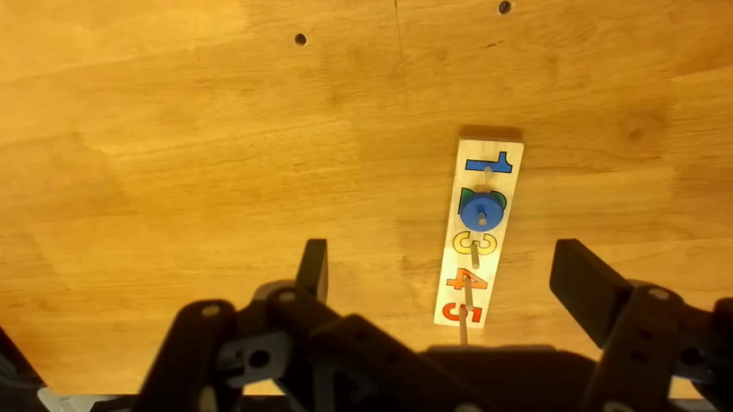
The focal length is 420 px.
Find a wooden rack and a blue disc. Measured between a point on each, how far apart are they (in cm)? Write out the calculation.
Wooden rack: pixel (499, 240), depth ~ 40.5 cm
Blue disc: pixel (473, 217), depth ~ 38.6 cm
Gap across the image ~ 3.7 cm
Depth gap = 40.5 - 38.6 = 1.9 cm
Distance = sqrt(gap across the image**2 + depth gap**2) = sqrt(3.7**2 + 1.9**2) = 4.2 cm
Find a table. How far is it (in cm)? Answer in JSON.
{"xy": [201, 189], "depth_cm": 43.3}
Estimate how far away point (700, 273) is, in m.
0.398
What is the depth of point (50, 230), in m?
0.493
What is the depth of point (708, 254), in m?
0.387
